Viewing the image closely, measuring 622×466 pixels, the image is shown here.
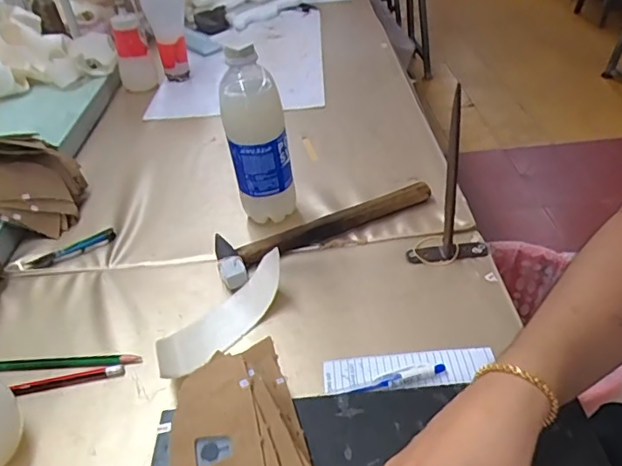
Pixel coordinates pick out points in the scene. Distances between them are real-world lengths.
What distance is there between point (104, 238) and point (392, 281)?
0.34 metres

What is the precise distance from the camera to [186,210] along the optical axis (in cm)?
64.6

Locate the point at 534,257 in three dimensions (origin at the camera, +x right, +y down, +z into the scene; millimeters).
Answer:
(450, 50, 1055)

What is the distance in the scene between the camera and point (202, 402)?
0.35m

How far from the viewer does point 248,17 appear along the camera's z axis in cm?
119.8

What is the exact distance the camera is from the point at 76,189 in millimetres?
671

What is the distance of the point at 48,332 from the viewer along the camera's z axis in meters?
0.51

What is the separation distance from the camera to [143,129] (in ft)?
2.71

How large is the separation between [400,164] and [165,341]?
15.27 inches

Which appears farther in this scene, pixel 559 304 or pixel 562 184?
pixel 562 184

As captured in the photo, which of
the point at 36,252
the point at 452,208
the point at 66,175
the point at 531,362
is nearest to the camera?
the point at 531,362

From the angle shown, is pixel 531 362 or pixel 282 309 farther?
pixel 282 309

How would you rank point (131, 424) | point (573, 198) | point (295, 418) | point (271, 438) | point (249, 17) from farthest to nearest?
point (573, 198), point (249, 17), point (131, 424), point (295, 418), point (271, 438)

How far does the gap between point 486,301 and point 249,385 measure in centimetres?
24.7

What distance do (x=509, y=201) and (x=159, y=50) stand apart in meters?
1.23

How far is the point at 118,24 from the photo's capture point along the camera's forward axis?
882 mm

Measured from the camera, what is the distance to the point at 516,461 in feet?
0.87

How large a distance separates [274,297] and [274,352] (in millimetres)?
57

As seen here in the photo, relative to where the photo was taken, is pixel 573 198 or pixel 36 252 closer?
pixel 36 252

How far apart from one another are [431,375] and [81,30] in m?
0.98

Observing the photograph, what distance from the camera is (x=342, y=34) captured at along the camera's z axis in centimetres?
116.6

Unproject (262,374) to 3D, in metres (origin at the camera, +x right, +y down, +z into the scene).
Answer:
(-0.039, 0.115, 0.425)

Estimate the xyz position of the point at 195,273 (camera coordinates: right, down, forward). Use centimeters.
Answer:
(-12.1, 4.2, 54.5)
